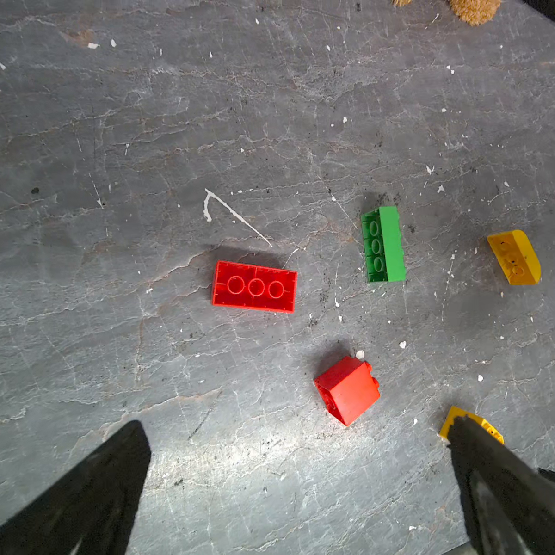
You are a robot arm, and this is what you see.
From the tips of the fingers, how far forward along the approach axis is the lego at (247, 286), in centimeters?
~14.3 cm
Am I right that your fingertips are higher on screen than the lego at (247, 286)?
no
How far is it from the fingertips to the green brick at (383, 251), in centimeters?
~21.2 cm
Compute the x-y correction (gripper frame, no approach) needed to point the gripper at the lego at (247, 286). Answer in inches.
left by 1.6 in and down by 1.3 in
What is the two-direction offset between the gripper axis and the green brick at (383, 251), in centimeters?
right by 7.6 cm and down by 2.9 cm
